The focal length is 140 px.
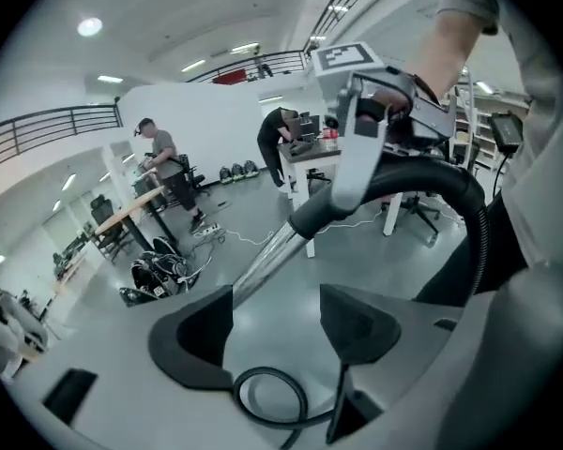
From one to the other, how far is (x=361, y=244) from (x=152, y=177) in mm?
4424

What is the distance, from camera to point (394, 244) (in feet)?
3.24

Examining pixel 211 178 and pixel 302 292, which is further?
pixel 211 178

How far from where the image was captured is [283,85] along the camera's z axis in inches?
125.30

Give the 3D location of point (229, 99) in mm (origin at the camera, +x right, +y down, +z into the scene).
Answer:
(-1219, -2954, 2510)

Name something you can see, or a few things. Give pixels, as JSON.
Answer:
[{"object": "coil", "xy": [270, 393]}]

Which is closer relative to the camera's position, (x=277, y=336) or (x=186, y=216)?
(x=277, y=336)

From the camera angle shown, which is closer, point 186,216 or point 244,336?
point 244,336

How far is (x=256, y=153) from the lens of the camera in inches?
131.13

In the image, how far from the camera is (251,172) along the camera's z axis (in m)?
3.33

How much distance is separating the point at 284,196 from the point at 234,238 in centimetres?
100.8

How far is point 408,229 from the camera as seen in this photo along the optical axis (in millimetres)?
1057

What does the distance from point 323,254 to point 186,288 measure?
121.2cm

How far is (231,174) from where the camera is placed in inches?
136.42

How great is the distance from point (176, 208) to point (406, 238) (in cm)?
408.5

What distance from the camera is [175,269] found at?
104.2 centimetres

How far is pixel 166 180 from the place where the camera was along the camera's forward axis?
5.118ft

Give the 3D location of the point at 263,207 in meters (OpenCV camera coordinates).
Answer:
(-0.256, -0.244, 1.957)
